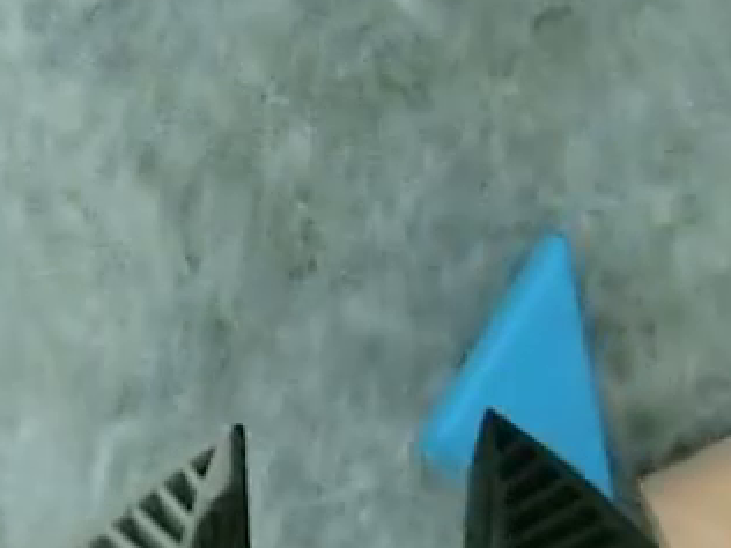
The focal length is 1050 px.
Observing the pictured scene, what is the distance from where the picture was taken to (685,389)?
0.481 feet

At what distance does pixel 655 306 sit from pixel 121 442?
7.5cm

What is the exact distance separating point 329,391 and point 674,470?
48 mm

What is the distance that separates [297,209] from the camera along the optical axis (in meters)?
0.141

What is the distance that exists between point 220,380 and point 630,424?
5.7 centimetres

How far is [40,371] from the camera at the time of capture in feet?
0.457

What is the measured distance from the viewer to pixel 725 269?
14.6 centimetres

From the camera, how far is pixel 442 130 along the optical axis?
0.142 meters

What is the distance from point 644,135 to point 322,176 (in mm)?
44

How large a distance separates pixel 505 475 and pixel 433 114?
5.2 centimetres

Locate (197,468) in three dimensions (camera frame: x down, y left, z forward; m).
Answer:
(0.021, 0.018, 0.111)

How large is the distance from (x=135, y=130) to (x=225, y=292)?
0.024m

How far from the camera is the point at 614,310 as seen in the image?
145 millimetres

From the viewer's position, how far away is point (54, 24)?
0.456ft

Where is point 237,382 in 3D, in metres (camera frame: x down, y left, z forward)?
(0.015, 0.017, 0.142)

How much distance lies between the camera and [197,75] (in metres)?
0.140

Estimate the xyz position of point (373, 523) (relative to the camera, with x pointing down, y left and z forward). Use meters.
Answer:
(0.035, -0.001, 0.145)

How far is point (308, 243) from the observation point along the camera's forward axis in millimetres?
141
